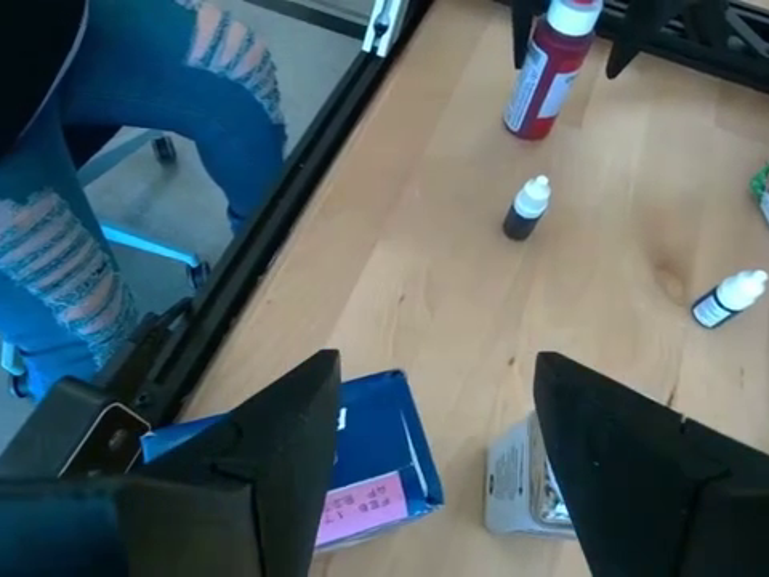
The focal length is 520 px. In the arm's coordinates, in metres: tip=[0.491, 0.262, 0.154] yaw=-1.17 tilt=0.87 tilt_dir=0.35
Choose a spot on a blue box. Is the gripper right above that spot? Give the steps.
Blue box: pixel (385, 494)
Spot straight below the gripper: (424, 421)
Offset right in the picture ≈ -0.010 m
Offset up in the picture ≈ -0.019 m
Picture right, in the arm's axes = (cos(yaw), sin(yaw)) = (cos(-1.17), sin(-1.17)) = (0.390, -0.921)
Picture up, in the arm's axes = (-sin(yaw), cos(yaw)) = (0.921, 0.390)
Move = offset right × picture right + offset up × picture up = -0.010 × (0.390, -0.921) + (-0.019) × (0.921, 0.390) = (-0.021, 0.002) m
Goal = tip + move = (0.491, 0.262) + (-0.021, 0.002) = (0.470, 0.264) m
Length of the move = √((-0.021)² + 0.002²) = 0.021 m
Lined up (within 0.02 m)? 0.021 ≥ 0.02, so no
